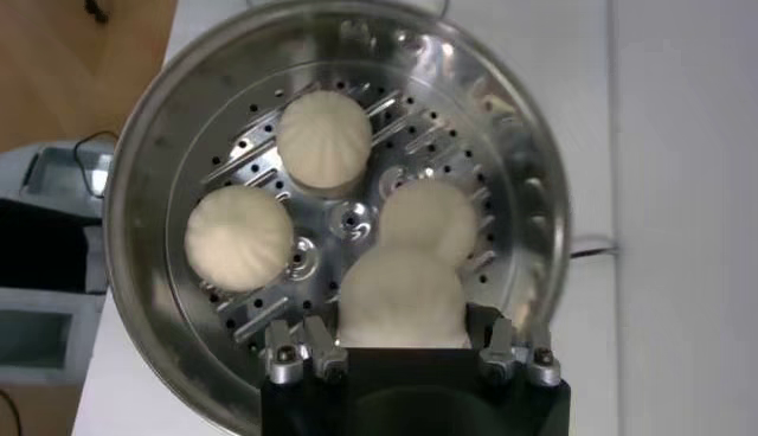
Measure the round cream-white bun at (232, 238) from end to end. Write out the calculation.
Actual size ≈ 7.2 cm
Opposite edges: (185, 238), (293, 238)
Apparent size = 293 - 185 = 108 px
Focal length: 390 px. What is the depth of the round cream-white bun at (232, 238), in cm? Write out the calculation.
Depth = focal length × actual size / apparent size = 390 × 7.2 / 108 = 26.0 cm
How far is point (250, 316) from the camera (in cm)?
29.6
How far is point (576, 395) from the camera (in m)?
0.453
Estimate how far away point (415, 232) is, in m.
0.276
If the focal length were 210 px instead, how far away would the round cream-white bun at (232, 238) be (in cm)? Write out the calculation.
Depth = focal length × actual size / apparent size = 210 × 7.2 / 108 = 14.0 cm
